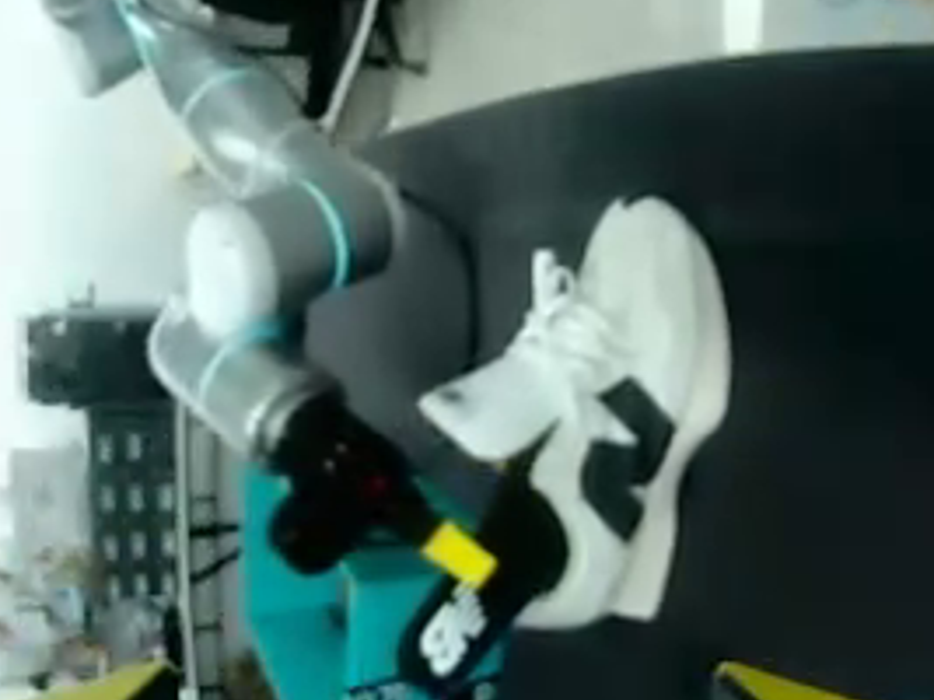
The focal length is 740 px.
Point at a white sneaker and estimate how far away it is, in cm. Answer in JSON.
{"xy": [613, 369], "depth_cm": 43.9}
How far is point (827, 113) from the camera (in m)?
0.358
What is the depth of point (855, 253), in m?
0.352
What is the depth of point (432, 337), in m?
0.787
